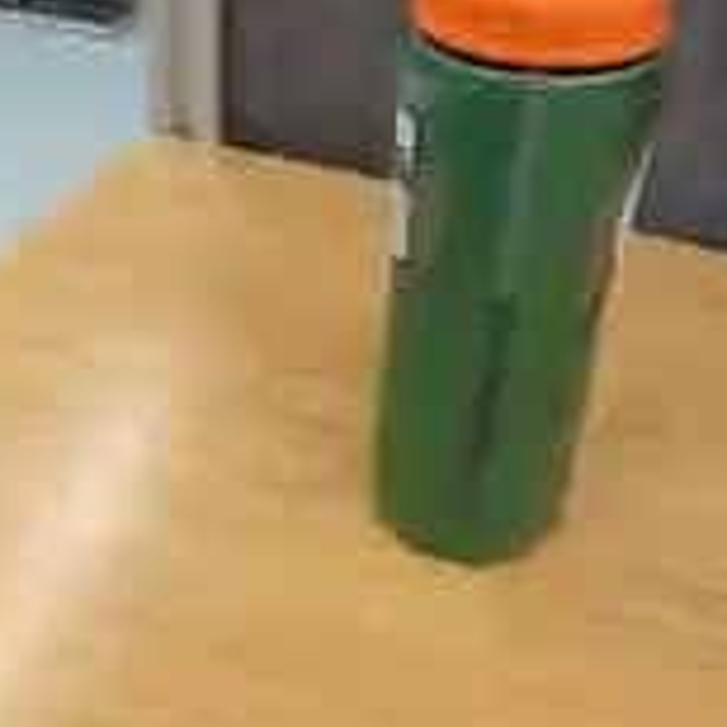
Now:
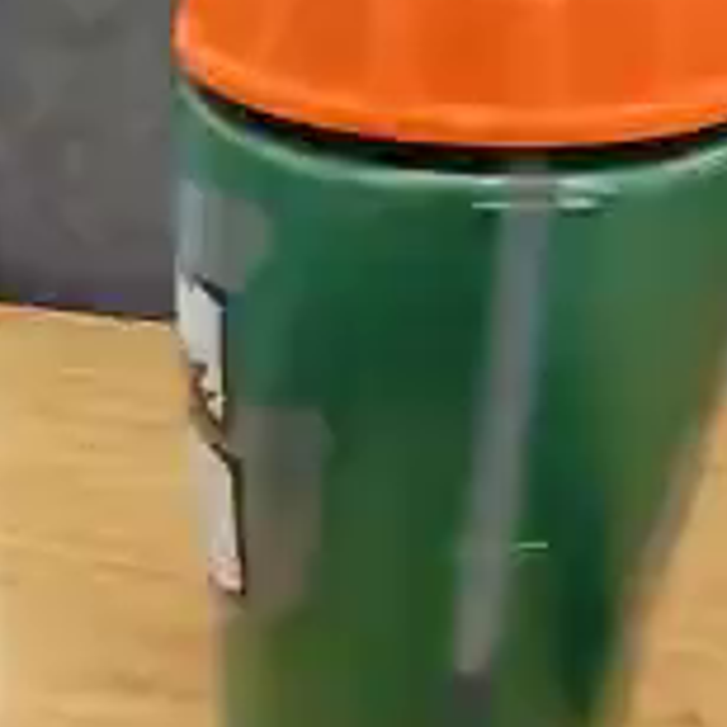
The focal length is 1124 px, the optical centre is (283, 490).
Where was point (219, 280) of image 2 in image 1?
[417, 115]
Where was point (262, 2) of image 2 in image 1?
[447, 5]
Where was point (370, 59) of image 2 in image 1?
[486, 31]
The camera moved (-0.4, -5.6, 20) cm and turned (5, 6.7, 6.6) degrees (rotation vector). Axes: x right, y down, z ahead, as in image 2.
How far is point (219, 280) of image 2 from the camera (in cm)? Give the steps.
Same point in image 1: (417, 115)
Lens distortion: small
Without the rotation = (417, 115) rotated by (-5, -6.7, -6.6) degrees = (246, 218)
Disparity in y = 218 − 280 = -62 px
Pixels from centre = 218 − 490 = -272 px
Depth = (focal length × move down − pixels from centre × move ahead) ÷ disparity = (1124 × (-5.6) − (-272) × 20) ÷ (-62) = (-6294.4 − (-5440)) ÷ (-62) = -854.4 ÷ (-62) = 13.8 cm
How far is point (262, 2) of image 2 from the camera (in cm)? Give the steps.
Same point in image 1: (447, 5)
Lens distortion: small
Without the rotation = (447, 5) rotated by (-5, -6.7, -6.6) degrees = (263, 113)
Disparity in y = 113 − 2 = 111 px
Pixels from centre = 113 − 490 = -377 px
Depth = (focal length × move down − pixels from centre × move ahead) ÷ disparity = (1124 × (-5.6) − (-377) × 20) ÷ 111 = (-6294.4 − (-7540)) ÷ 111 = 1245.6 ÷ 111 = 11.2 cm
